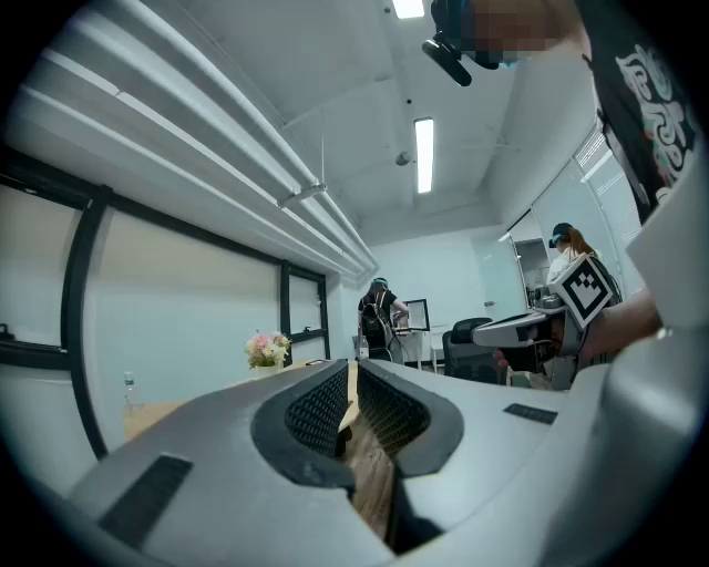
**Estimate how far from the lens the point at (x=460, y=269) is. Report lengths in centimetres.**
292

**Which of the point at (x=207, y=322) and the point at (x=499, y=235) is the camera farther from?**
point at (x=499, y=235)

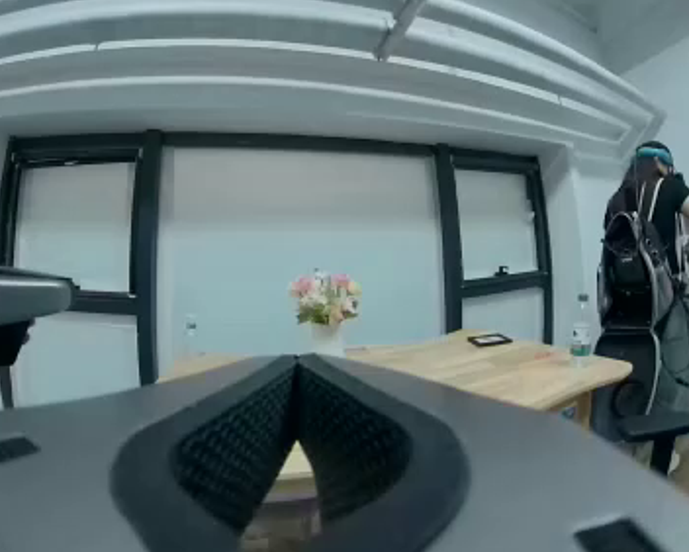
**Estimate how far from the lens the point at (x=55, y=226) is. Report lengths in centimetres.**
110

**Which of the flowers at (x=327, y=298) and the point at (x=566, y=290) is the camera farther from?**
point at (x=566, y=290)

